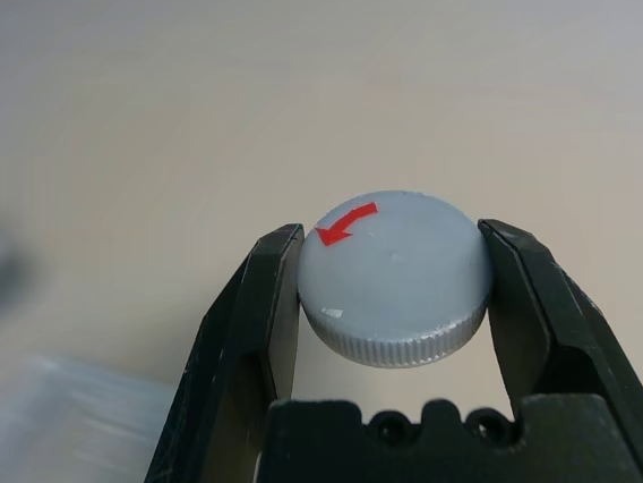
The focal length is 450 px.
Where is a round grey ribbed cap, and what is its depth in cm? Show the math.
Pixel: (396, 279)
Endpoints: (298, 278), (491, 278)
Size in the image = 491 - 298 = 193 px
True size ~ 4.7 cm
Distance from the camera = focal length * true size / size in the image = 450 * 4.7 / 193 = 11.0 cm
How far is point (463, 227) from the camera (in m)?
0.117
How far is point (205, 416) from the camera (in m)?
0.068
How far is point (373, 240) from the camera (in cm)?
11.5
